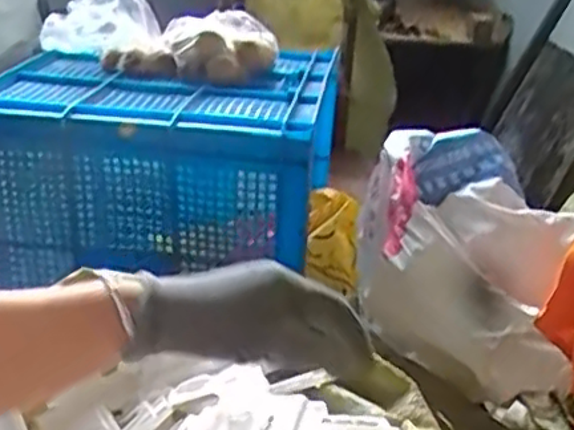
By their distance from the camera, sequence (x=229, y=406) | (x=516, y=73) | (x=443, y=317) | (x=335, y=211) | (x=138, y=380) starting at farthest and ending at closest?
1. (x=516, y=73)
2. (x=335, y=211)
3. (x=443, y=317)
4. (x=138, y=380)
5. (x=229, y=406)

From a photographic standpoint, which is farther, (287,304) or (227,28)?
(227,28)

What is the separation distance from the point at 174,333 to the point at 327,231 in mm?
891

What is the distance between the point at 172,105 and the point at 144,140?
0.111 metres

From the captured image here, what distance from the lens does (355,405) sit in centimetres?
73.2

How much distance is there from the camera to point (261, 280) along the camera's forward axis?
48.2cm

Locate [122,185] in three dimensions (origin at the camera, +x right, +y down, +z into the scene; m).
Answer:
(-0.222, -0.041, 1.048)

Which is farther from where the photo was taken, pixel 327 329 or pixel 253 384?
pixel 253 384

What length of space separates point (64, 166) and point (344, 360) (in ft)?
2.164

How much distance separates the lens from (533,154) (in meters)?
2.414

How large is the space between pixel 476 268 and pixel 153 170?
0.436 meters

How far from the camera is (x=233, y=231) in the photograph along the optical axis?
1.061m

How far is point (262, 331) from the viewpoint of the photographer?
48.5cm

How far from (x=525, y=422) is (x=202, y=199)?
702 millimetres

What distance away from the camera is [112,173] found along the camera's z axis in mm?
1041

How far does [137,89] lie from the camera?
1.153 meters

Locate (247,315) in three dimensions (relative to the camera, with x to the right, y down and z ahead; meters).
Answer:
(-0.025, 0.063, 0.484)

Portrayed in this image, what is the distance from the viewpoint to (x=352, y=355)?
50.4 cm

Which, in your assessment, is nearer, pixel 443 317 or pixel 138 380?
pixel 138 380

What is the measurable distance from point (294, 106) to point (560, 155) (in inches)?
52.69

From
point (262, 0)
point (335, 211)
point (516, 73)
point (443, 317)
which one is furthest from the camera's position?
point (516, 73)

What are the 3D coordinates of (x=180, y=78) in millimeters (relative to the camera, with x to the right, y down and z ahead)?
(-164, -209, 1187)

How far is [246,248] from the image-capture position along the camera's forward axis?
3.513ft
